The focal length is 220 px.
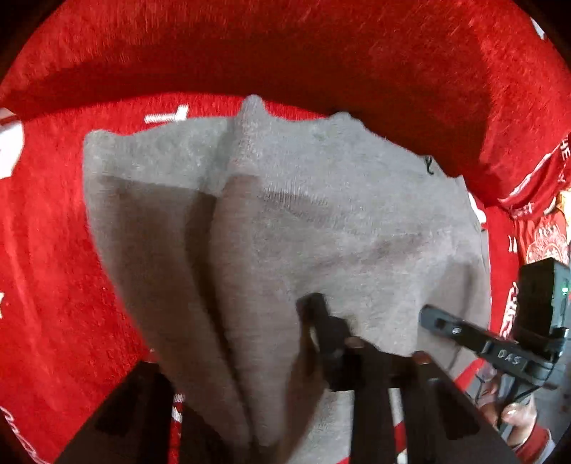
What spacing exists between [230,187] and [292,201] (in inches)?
1.88

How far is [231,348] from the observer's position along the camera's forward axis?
0.352ft

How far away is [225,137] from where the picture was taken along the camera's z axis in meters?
0.16

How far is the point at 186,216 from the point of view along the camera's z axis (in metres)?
0.14

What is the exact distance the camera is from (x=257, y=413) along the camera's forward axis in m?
0.09

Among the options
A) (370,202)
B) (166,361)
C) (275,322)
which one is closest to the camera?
(166,361)

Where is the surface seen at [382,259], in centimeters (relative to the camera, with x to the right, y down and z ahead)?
(8.3, 2.2, 17.6)

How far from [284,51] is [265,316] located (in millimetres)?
193

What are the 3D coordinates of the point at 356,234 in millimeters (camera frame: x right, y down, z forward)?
(61, 2, 183)

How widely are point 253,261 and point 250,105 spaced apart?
12.6cm

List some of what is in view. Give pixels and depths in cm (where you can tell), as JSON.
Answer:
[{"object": "small grey knit garment", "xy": [321, 221], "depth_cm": 17.4}, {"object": "cushion", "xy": [321, 53]}]

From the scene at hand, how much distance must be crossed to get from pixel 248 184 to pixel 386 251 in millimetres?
128

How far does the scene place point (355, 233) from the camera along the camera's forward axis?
18.3cm

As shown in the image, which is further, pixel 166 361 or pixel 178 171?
pixel 178 171

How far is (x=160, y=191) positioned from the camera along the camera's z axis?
0.14 metres

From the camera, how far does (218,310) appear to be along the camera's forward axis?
11.8 cm

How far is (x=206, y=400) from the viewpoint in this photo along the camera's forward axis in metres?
0.09

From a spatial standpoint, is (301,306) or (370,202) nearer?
(301,306)
